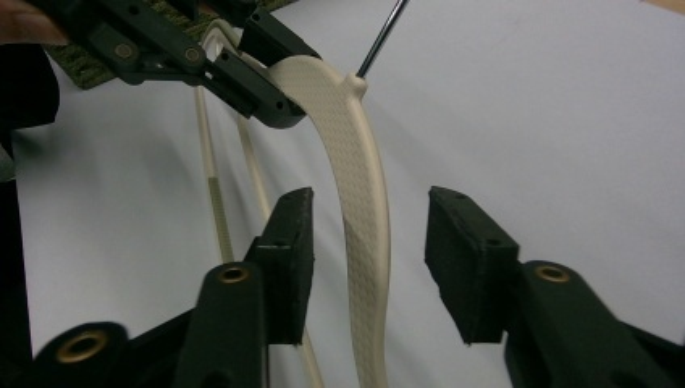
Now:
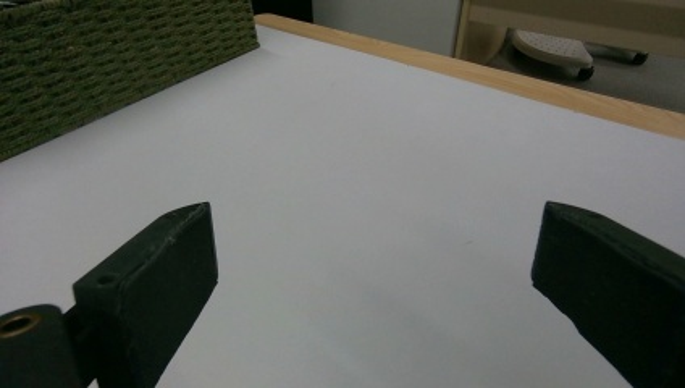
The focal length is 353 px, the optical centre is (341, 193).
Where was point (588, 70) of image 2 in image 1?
out of view
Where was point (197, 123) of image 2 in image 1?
[329, 57]
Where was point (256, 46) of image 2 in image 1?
out of view
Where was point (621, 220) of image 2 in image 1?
out of view
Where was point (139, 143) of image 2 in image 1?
hidden
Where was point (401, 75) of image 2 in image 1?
[626, 17]
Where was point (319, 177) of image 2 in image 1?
[493, 169]
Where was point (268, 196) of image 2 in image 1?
[420, 186]
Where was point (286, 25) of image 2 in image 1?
out of view
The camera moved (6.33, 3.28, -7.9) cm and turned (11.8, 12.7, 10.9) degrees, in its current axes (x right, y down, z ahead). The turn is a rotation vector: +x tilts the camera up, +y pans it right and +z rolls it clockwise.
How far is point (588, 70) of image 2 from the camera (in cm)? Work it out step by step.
Match in image 1: out of view, so can't triangulate
Depth ~ 157.5 cm
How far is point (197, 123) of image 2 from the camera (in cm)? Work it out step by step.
Match in image 1: (329, 57)
Lens distortion: small
Corrected for the turn = (329, 57) rotated by (-11.8, -12.7, -10.9) degrees = (233, 144)
Shift in x = 233 - 197 = 36 px
Pixels from centre = 233 - 341 = -108 px
Depth = (focal length * move right - pixels from centre * move ahead) / shift = (353 * 6.33 - (-108) * (-7.9)) / 36 = (2234.49 - 853.2) / 36 = 1381.29 / 36 = 38.4 cm
